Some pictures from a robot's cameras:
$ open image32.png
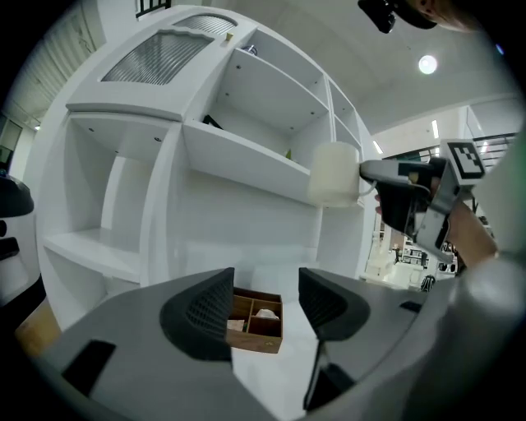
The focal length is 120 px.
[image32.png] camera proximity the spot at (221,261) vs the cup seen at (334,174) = the cup seen at (334,174)
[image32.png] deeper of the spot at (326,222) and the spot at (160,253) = the spot at (326,222)
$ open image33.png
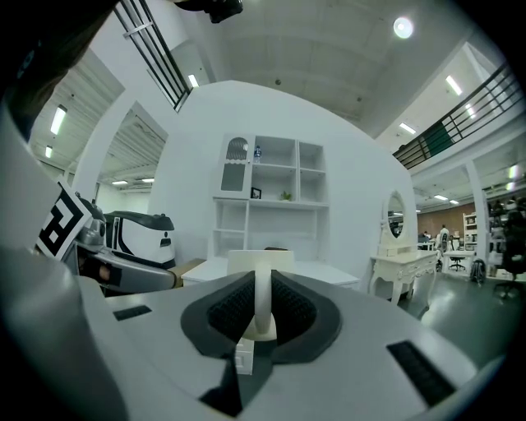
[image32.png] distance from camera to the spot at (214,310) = 63 mm
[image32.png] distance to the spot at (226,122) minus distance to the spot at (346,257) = -93 mm
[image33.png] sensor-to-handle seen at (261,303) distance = 98 mm
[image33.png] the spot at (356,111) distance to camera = 3118 mm
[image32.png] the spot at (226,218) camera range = 470 mm
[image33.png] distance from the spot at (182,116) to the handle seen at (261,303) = 2535 mm
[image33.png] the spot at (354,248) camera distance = 1170 mm
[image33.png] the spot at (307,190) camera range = 1265 mm
